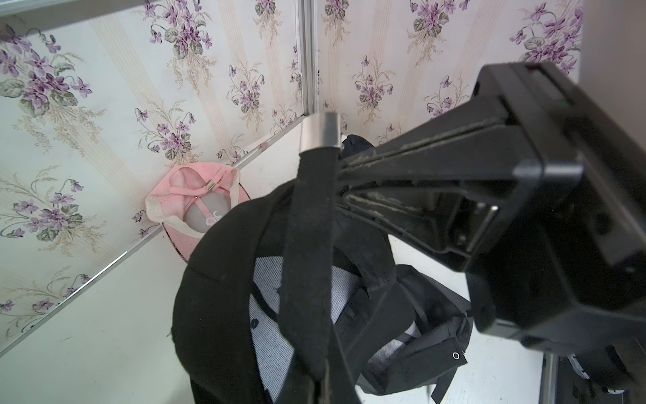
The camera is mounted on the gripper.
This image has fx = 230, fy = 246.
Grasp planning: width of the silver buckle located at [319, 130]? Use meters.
0.017 meters.
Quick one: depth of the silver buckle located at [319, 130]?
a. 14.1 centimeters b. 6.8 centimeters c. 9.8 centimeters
c
